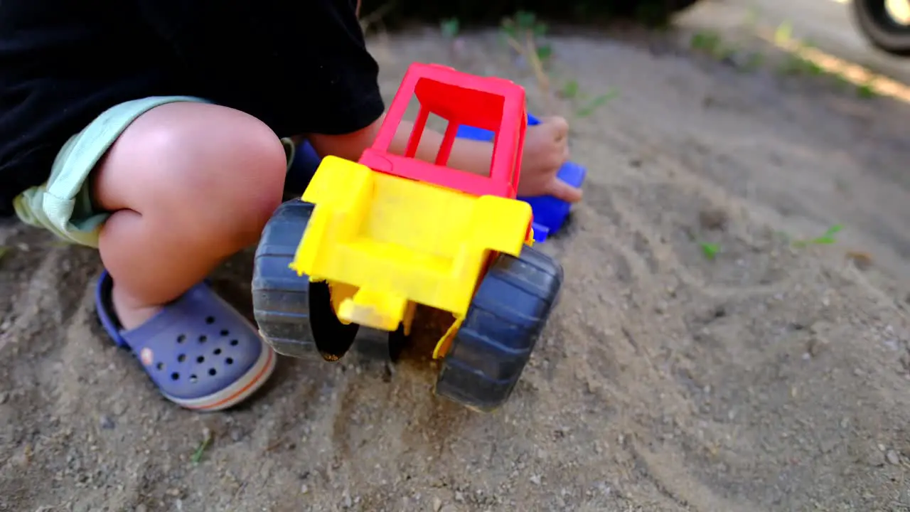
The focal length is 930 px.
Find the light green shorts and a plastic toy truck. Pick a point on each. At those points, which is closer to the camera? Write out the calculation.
Light green shorts: at (77, 169), depth ~ 55.3 cm
Plastic toy truck: at (416, 247), depth ~ 47.8 cm
Compare the depths: 47.8 < 55.3
Closer: plastic toy truck
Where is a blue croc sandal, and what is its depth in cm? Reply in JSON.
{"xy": [195, 349], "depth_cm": 61.0}
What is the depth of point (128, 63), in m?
0.583
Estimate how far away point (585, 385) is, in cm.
62.1
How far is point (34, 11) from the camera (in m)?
0.559
